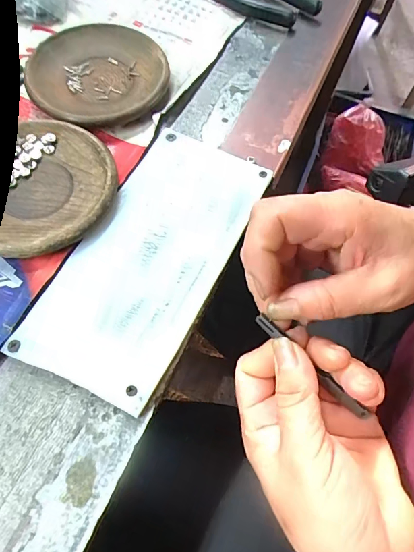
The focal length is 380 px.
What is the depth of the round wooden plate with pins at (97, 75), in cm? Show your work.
Endpoints: (24, 75), (170, 75)
Actual span ≈ 12.2 cm
Span in the image = 170 - 24 = 146 px
Depth = focal length * actual span / span in the image = 380 * 12.2 / 146 = 31.8 cm
